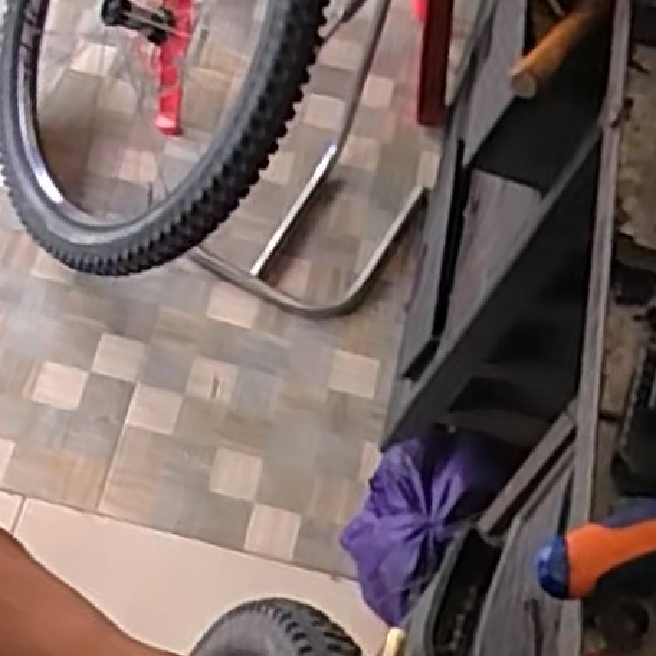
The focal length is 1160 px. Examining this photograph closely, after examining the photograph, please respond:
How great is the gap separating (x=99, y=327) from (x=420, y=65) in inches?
30.51

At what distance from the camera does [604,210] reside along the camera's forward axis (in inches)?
31.13

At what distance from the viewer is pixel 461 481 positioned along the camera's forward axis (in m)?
1.468

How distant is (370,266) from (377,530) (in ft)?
1.574

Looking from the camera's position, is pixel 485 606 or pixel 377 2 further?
pixel 377 2

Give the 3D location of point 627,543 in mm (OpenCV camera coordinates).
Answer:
(155, 112, 624)

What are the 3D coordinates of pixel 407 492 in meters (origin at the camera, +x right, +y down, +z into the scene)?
(0.099, 0.207, 1.475)

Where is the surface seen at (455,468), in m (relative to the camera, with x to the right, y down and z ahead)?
(0.158, 0.176, 1.483)

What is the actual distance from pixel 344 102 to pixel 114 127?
16.39 inches

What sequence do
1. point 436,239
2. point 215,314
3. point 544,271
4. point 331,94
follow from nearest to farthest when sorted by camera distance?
point 544,271, point 436,239, point 215,314, point 331,94

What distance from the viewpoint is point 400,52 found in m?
2.031

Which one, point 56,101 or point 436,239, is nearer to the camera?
point 436,239

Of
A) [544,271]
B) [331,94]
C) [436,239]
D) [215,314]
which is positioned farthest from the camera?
[331,94]

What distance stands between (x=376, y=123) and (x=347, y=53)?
125 mm

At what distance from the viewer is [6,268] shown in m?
1.682

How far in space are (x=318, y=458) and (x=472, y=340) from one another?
34.5cm

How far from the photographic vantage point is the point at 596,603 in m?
0.646

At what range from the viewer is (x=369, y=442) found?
5.409ft

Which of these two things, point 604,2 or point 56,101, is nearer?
point 604,2

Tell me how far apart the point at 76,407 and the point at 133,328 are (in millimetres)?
153

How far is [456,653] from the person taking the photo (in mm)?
926

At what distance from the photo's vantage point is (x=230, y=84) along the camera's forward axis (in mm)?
1906

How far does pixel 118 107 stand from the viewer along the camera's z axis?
177.4 cm
